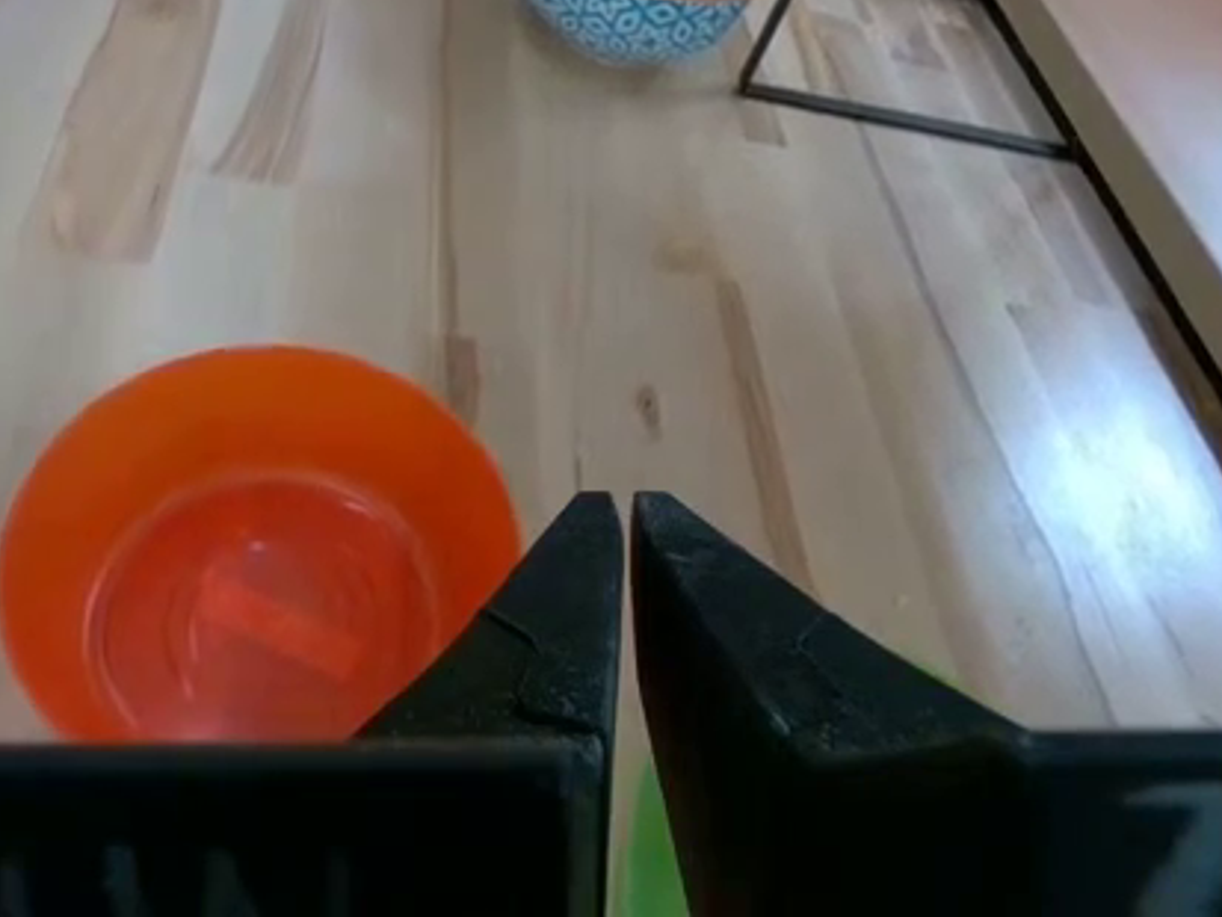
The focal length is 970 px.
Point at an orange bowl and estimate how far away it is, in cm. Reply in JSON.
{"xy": [255, 548], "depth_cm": 26.5}
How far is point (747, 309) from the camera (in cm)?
37.8
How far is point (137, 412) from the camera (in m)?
0.245
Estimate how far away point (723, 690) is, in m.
0.072
